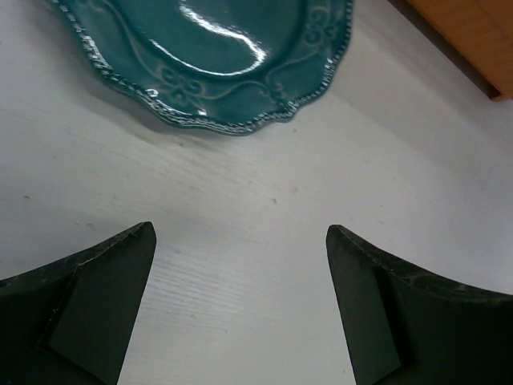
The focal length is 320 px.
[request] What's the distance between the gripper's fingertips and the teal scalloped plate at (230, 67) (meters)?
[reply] 0.114 m.
